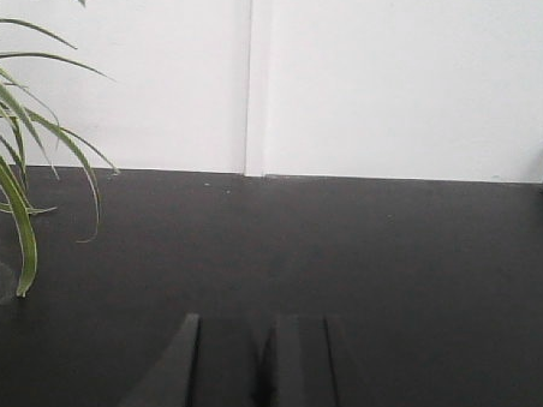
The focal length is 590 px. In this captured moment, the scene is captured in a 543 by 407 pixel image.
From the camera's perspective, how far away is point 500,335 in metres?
0.48

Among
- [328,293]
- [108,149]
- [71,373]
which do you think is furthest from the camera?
[108,149]

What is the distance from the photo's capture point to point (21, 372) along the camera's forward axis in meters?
0.40

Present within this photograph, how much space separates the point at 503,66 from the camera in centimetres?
83.8

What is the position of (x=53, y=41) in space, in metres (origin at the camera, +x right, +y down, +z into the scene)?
(-0.286, -0.213, 0.780)

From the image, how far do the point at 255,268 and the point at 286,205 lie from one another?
0.19 metres

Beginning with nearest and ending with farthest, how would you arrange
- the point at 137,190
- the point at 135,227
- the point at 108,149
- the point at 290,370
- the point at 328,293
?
the point at 290,370 < the point at 328,293 < the point at 135,227 < the point at 137,190 < the point at 108,149

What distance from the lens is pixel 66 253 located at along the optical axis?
1.885 feet

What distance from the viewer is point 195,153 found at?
84.6 cm

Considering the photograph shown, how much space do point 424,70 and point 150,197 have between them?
16.37 inches

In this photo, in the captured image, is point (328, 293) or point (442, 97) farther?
point (442, 97)

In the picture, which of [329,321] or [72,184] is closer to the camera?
[329,321]

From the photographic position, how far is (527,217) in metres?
0.75

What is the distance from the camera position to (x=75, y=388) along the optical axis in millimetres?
384

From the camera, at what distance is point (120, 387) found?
0.39m

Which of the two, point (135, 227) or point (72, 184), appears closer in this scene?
point (135, 227)

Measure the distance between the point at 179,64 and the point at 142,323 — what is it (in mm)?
442

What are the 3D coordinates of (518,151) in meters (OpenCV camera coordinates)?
(0.365, -0.076, 0.885)

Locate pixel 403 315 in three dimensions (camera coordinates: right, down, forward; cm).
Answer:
(11.1, 9.4, 50.0)

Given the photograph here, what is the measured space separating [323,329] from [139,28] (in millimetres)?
743

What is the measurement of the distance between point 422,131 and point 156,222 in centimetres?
41.9

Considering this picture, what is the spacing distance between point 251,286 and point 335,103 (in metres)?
0.39

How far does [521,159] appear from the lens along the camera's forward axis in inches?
35.01
